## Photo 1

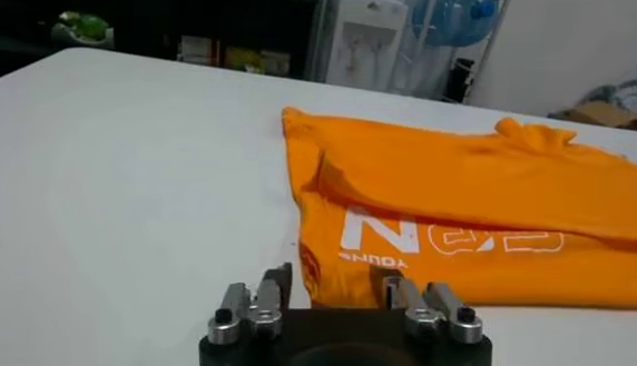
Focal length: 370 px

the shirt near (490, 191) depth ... 375 mm
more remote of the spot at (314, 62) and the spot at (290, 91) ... the spot at (314, 62)
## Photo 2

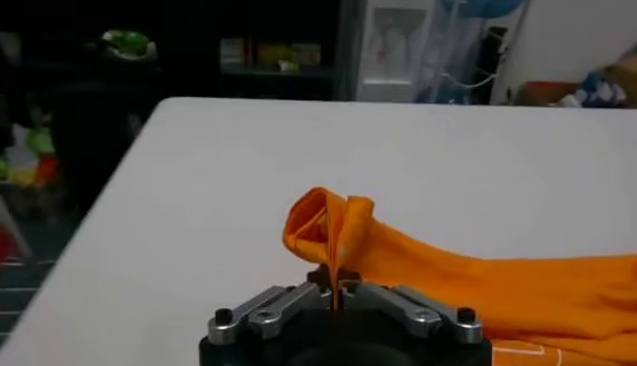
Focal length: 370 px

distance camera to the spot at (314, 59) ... 1843 mm
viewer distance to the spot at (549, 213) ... 435 mm
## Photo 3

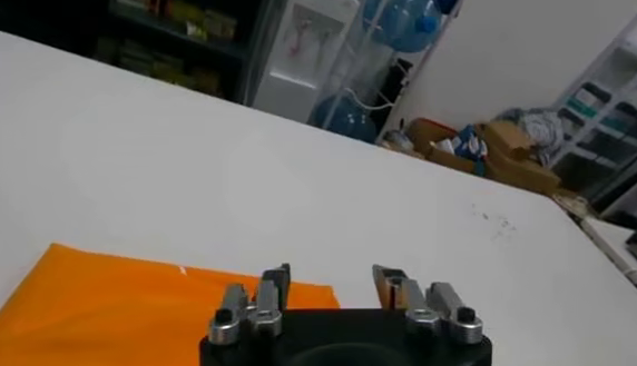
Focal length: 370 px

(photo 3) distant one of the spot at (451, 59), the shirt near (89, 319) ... the spot at (451, 59)
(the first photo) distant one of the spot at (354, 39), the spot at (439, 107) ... the spot at (354, 39)
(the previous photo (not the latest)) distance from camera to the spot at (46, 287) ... 304 mm
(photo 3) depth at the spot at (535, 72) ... 2355 mm
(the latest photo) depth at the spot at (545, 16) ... 2111 mm
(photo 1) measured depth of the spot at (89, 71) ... 464 mm
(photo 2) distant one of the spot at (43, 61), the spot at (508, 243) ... the spot at (43, 61)
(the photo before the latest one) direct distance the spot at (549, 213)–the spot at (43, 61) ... 1977 mm
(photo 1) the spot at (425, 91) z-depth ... 2110 mm
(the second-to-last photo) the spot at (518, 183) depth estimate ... 481 mm
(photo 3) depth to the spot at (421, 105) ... 2367 mm
